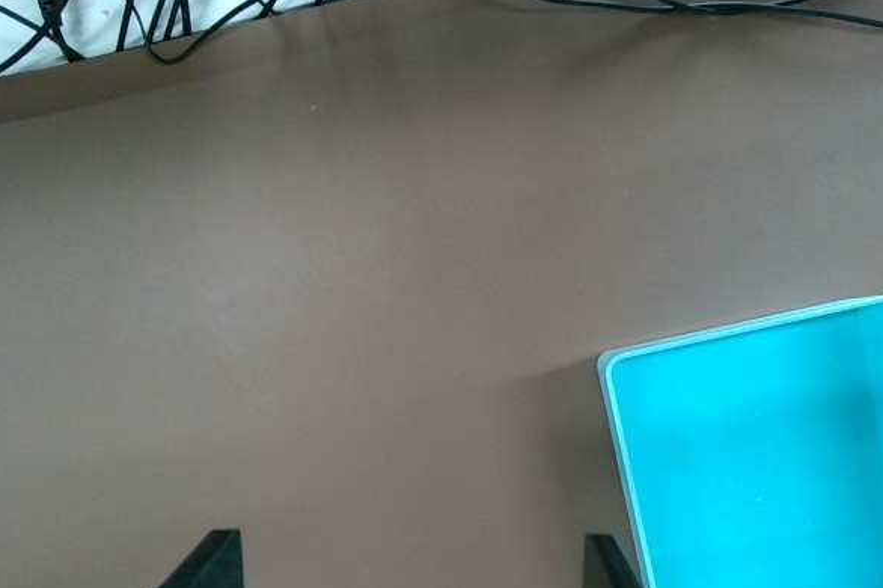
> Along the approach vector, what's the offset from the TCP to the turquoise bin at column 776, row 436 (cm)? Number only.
32.8
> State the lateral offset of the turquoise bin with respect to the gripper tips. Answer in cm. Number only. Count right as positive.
29.0
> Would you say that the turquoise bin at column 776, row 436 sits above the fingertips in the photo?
yes
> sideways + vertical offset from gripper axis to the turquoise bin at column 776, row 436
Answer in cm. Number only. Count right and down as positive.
[29.0, 6.7]
